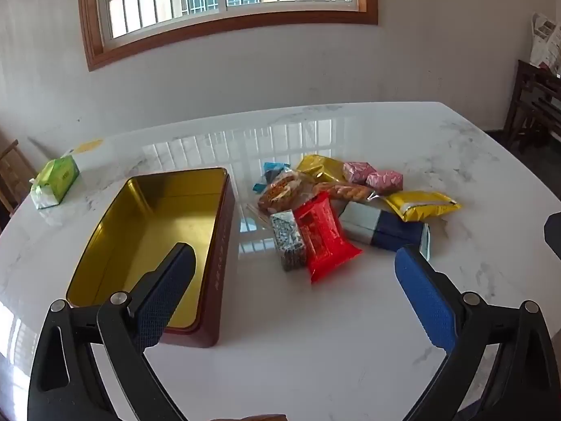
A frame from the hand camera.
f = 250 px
For the yellow packet at 423,205 to end up at the silver patterned packet at 289,240, does it shift right or left?
Left.
Which is it in the photo: is the silver patterned packet at 289,240 to the left or to the right of the blue-and-grey bar?
Left.
Is the silver patterned packet at 289,240 too broad to fit between fingers with a 1.9 centimeters opening?
Yep.
The yellow packet at 423,205 is fixed in place; which horizontal direction should the red packet at 326,236 be shifted to reach it?
Right.
Versus the red packet at 326,236, is the open dark-red tin at 222,264 further right or further left in the image?
Left.
